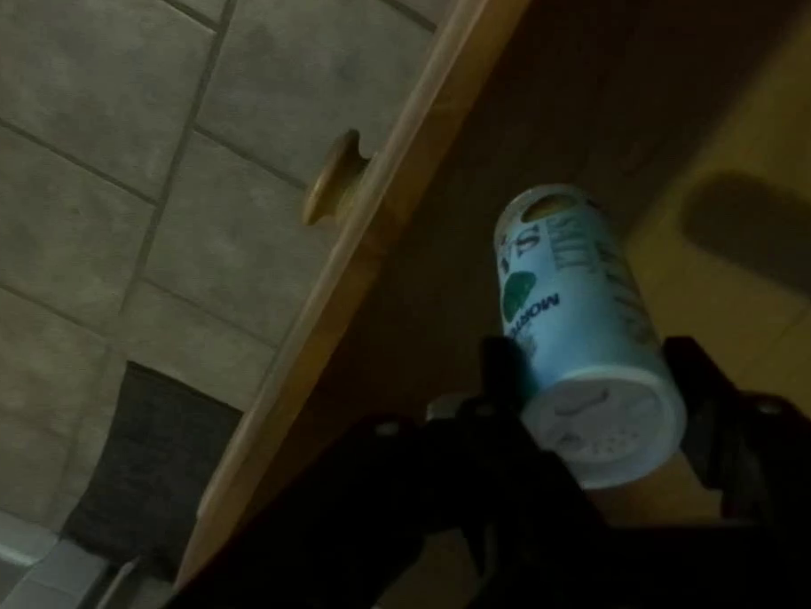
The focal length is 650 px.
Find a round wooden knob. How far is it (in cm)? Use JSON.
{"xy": [334, 179], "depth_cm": 26.0}
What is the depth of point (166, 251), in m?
1.122
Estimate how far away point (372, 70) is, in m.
0.931
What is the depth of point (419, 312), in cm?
37.6
